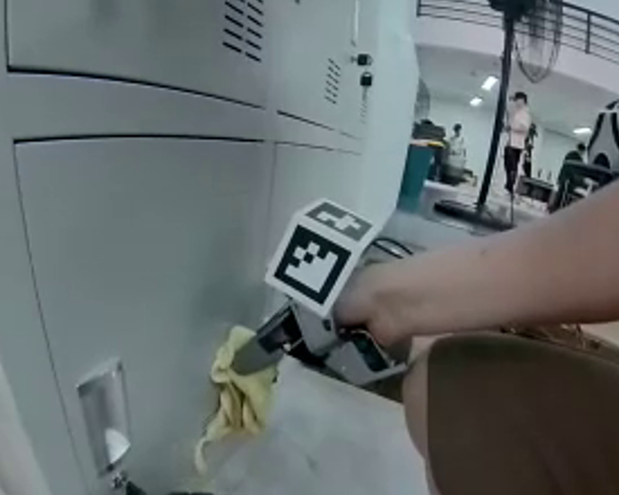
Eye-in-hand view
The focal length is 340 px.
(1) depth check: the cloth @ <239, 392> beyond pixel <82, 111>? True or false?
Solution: true
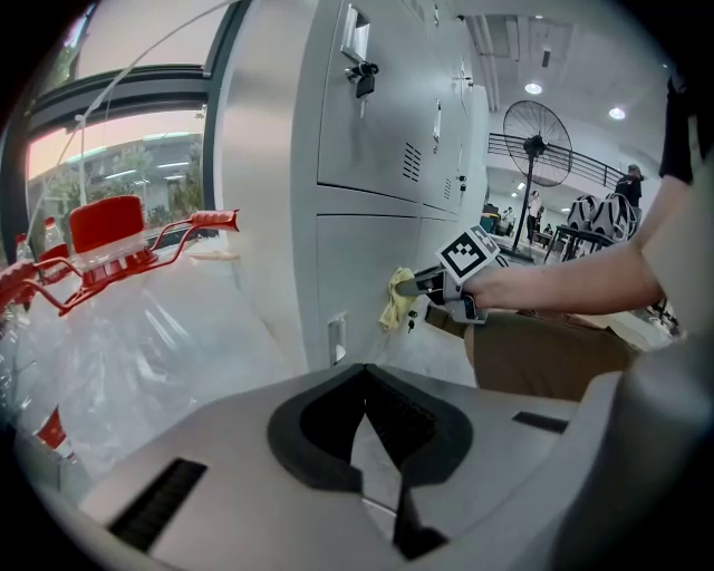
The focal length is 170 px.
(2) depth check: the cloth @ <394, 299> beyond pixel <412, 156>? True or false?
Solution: true
